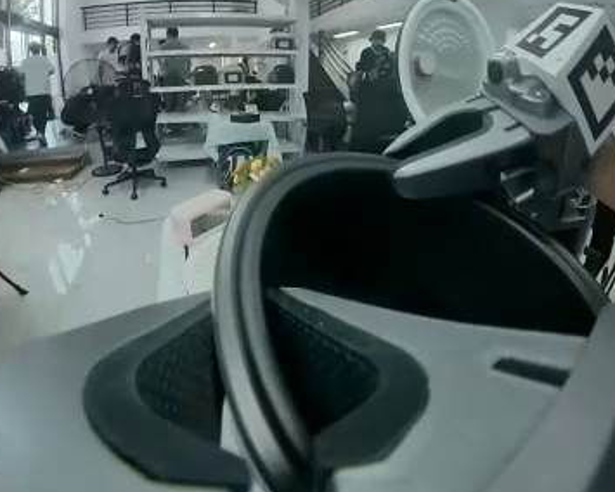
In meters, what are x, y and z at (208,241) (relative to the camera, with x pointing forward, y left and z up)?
(0.488, 0.188, 0.002)

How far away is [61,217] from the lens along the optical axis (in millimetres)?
1690

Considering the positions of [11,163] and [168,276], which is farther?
[11,163]

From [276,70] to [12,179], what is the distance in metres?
3.805

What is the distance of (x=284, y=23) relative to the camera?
8.437 feet

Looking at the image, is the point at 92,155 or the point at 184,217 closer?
the point at 184,217

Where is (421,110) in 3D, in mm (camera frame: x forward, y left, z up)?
(405, -208, 219)

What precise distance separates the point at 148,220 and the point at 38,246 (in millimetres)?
896

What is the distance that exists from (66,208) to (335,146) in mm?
2644

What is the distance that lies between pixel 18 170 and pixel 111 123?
2.102m

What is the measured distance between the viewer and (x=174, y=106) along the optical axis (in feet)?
10.237

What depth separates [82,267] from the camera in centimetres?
135.6

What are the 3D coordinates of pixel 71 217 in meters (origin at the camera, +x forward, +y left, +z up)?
(1.725, 2.017, 0.113)

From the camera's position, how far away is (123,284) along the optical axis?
1352 millimetres

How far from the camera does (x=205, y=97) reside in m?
3.223

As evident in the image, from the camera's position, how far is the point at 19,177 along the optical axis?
1976mm

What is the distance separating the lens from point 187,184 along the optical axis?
8.227 feet

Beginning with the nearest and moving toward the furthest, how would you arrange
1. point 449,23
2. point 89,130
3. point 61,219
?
point 449,23
point 61,219
point 89,130

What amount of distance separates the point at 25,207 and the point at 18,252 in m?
0.863

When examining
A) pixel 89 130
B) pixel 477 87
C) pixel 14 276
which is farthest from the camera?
pixel 89 130

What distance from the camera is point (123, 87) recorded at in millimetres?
1553

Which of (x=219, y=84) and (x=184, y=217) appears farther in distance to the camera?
(x=219, y=84)

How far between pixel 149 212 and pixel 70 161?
74.47 inches
